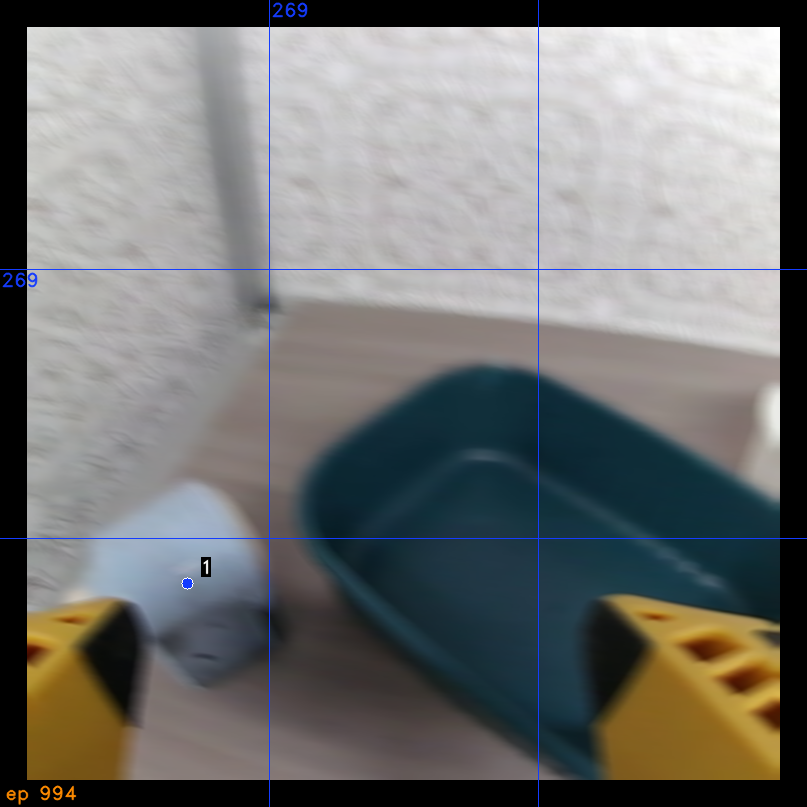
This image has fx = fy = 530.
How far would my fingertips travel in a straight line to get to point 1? about 4.3 inches
